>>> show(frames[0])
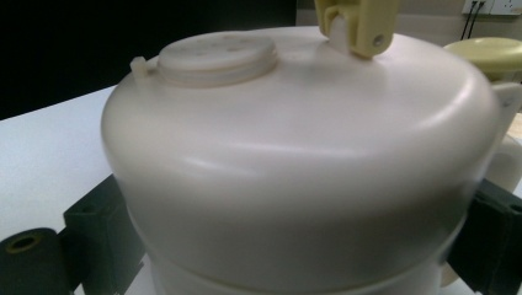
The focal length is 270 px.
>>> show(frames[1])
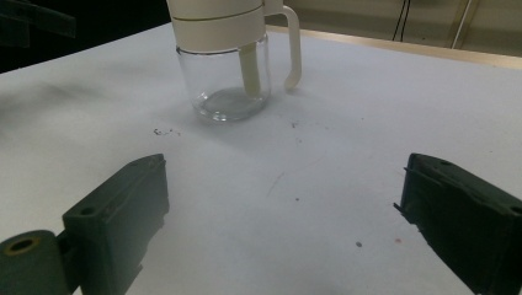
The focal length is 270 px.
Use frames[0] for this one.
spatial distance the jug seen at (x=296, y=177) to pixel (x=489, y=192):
0.057 meters
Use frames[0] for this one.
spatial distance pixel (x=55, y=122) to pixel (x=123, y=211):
0.317 meters
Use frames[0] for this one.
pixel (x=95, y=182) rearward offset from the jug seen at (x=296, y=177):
0.166 meters
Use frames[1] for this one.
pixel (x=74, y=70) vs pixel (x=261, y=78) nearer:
pixel (x=261, y=78)
